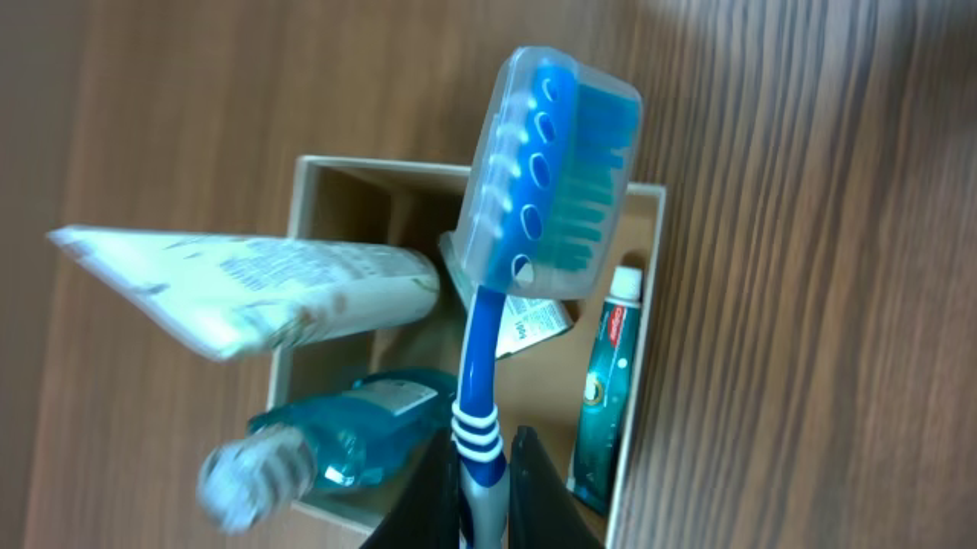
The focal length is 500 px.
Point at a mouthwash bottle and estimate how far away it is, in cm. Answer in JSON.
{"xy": [330, 443], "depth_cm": 21.4}
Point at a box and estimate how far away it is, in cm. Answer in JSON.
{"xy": [364, 199], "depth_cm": 31.7}
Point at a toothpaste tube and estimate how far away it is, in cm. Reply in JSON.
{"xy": [246, 295], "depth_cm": 17.3}
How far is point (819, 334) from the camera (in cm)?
27.6
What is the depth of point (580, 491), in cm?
30.3
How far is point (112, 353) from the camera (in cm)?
44.2
